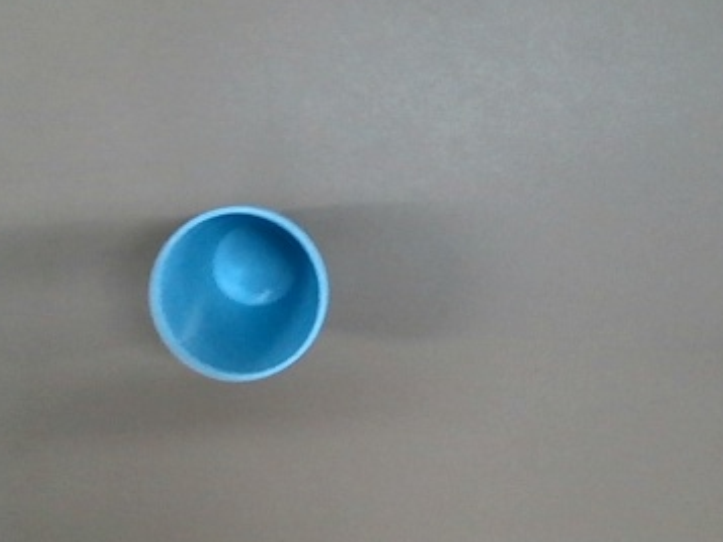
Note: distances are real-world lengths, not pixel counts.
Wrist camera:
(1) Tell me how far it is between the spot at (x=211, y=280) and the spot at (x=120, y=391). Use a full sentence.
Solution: The distance separating the spot at (x=211, y=280) and the spot at (x=120, y=391) is roughly 3.5 in.
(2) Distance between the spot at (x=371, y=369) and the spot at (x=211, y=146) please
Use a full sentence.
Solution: The estimated distance from the spot at (x=211, y=146) to the spot at (x=371, y=369) is 6.3 in.
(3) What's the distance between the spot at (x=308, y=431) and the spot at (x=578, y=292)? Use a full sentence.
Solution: distance from the spot at (x=308, y=431) to the spot at (x=578, y=292) is roughly 7.1 in
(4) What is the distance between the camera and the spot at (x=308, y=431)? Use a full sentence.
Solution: From where the picture was taken, the spot at (x=308, y=431) is about 18.6 in away.
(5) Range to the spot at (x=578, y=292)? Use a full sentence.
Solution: The picture puts the spot at (x=578, y=292) at a depth of 18.5 in.
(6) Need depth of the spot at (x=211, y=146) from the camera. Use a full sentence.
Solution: From where the picture was taken, the spot at (x=211, y=146) is about 17.6 in away.
